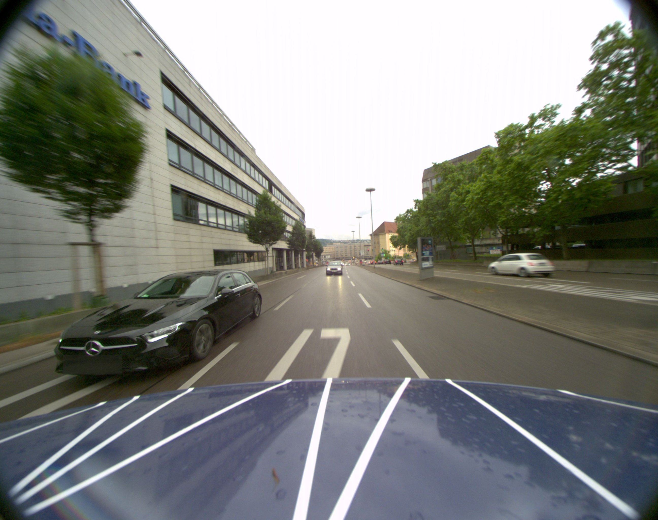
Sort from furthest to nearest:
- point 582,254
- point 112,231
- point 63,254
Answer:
point 582,254
point 112,231
point 63,254

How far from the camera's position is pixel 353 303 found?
866cm

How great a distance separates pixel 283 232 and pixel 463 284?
16220mm

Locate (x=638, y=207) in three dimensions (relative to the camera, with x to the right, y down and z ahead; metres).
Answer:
(28.28, -5.03, 21.19)

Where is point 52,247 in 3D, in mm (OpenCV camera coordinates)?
(-10829, -571, 8999)

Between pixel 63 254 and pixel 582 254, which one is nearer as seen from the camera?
pixel 63 254

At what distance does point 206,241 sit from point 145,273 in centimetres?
634

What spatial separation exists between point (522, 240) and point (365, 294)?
37092 mm

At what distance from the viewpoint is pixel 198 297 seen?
5.48 metres

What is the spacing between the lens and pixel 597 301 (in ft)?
22.7

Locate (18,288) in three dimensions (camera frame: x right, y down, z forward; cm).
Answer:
(-1076, 88, 798)

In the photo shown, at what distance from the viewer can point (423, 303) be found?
8.46m

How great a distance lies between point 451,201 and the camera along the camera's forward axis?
35715mm

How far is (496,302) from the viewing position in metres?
7.39

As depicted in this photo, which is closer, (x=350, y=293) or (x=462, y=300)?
(x=462, y=300)

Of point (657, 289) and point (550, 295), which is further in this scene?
point (657, 289)

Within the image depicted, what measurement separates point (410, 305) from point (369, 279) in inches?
401

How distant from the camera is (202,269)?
18345 mm

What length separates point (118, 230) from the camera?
456 inches

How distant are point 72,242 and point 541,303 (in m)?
17.3

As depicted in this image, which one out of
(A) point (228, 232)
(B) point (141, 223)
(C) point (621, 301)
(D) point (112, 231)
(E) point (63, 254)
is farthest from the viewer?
(A) point (228, 232)

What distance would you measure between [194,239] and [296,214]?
1569 inches

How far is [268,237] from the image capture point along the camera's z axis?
20.8m
